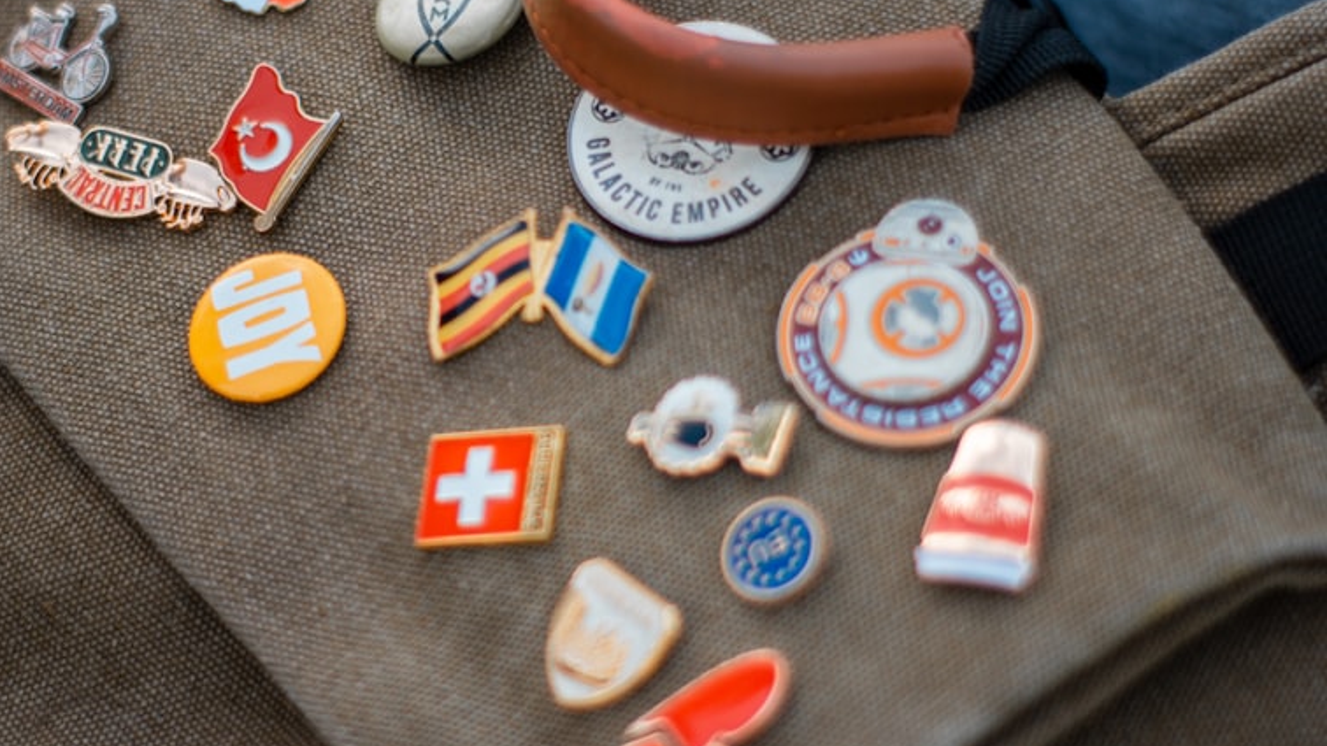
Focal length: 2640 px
Q: Need to know how long the red flag pin with crescent at [269, 144] is before moving on.
[A] 12 millimetres
[B] 22 millimetres
A: [B] 22 millimetres
Q: Along its longest axis, how long is the uganda flag pin at [537, 288]?
[A] 29 millimetres
[B] 41 millimetres
[C] 58 millimetres
A: [A] 29 millimetres
Q: What's the minimum gripper opening that fits around the red flag pin with crescent at [269, 144]? Roughly is fine.
A: 15 millimetres
Q: gripper aperture needed for the round white pin at [678, 169]?
[A] 30 millimetres
[B] 7 millimetres
[C] 61 millimetres
[D] 15 millimetres
A: [A] 30 millimetres
